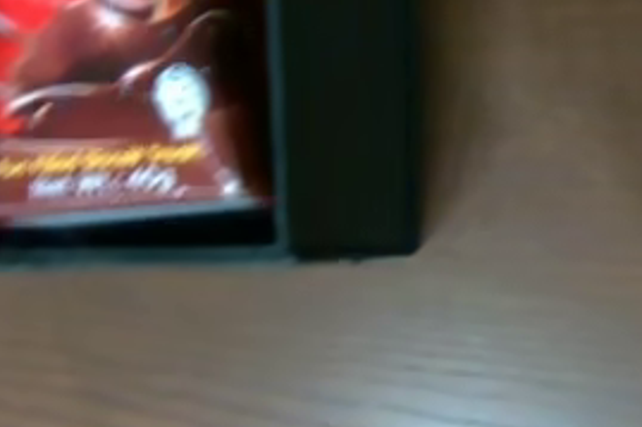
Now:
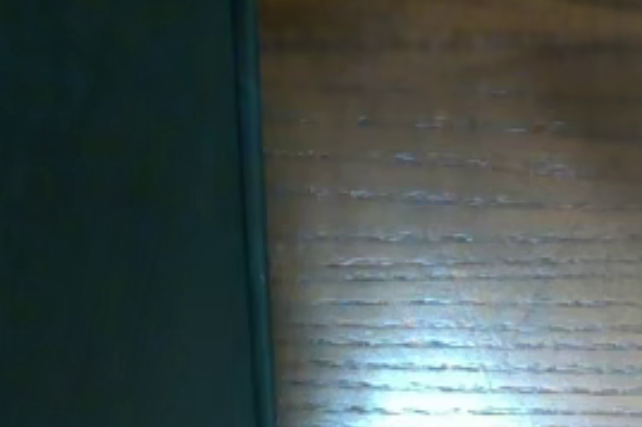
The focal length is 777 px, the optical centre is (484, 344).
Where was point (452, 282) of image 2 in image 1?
[519, 45]
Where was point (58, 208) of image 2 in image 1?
out of view
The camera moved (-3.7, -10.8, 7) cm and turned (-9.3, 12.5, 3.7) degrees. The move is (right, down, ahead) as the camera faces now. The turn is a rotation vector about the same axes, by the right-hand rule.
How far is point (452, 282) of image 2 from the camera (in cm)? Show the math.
Match in image 1: (519, 45)
Lens distortion: small
Without the rotation = (519, 45) rotated by (9.3, -12.5, -3.7) degrees = (318, -114)
Disparity in y = -114 - 282 = -396 px
Pixels from centre = -114 - 344 = -458 px
Depth = (focal length * move down - pixels from centre * move ahead) / disparity = (777 * (-10.8) - (-458) * 7) / (-396) = (-8391.6 - (-3206)) / (-396) = -5185.6 / (-396) = 13.1 cm
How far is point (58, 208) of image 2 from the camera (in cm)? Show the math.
Match in image 1: out of view, so can't triangulate
Estimated depth ~ 6.7 cm
